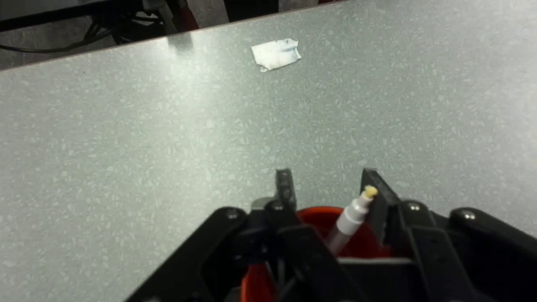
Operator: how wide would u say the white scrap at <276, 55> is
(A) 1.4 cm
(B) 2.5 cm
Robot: B
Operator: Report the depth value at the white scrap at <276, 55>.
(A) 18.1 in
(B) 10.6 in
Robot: B
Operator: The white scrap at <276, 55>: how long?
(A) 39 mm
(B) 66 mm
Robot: A
